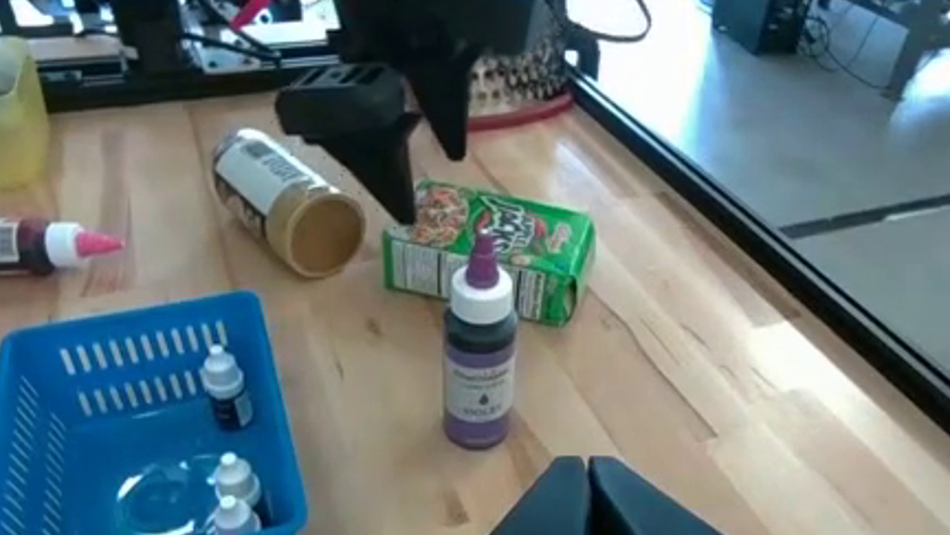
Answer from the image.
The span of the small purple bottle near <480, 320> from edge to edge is 3.1 centimetres.
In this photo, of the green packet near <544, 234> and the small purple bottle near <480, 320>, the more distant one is the green packet.
